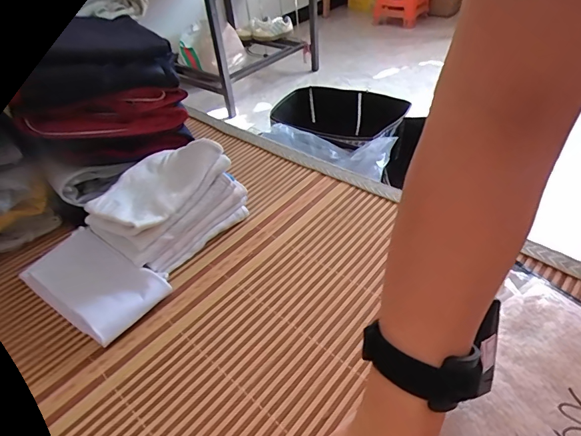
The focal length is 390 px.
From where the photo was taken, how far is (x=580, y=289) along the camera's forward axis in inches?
14.81

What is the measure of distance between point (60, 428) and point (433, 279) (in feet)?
1.089

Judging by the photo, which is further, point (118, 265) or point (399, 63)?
point (399, 63)

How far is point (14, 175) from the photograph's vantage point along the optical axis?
0.468 meters

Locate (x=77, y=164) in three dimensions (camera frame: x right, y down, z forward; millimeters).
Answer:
(-280, -70, 510)

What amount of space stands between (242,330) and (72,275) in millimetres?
214

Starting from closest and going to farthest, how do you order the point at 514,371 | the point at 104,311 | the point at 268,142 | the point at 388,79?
1. the point at 514,371
2. the point at 104,311
3. the point at 268,142
4. the point at 388,79

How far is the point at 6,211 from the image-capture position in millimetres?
467

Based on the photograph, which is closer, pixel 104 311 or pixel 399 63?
pixel 104 311

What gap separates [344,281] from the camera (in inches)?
16.35

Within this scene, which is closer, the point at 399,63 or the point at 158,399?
the point at 158,399

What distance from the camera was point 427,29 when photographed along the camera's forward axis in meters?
2.357

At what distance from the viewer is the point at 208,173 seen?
1.481 feet

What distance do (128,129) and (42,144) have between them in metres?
0.101

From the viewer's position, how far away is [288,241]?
18.38 inches

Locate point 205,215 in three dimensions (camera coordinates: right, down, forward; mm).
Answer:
(-101, -4, 462)

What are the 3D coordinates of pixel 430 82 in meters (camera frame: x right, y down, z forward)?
(0.701, -0.677, 1.938)

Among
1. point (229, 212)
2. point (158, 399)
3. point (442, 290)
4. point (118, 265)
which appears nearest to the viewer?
point (442, 290)

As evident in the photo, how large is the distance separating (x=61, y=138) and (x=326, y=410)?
0.438m

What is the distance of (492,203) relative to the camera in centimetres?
20.0

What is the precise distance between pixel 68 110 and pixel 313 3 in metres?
1.668

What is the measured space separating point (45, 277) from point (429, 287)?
0.421 meters

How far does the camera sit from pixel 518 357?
307 mm
